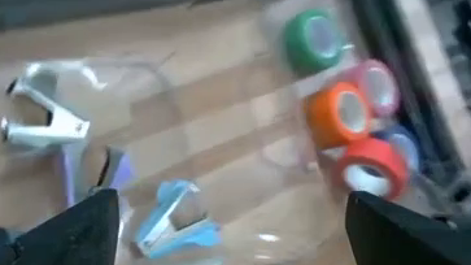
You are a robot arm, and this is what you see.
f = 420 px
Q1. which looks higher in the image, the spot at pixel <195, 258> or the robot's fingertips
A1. the robot's fingertips

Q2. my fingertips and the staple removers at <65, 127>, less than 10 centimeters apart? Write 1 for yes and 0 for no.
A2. 0

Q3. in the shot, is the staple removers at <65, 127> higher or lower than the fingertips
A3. higher

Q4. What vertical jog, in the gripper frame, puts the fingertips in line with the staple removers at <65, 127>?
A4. 2.7 centimeters down

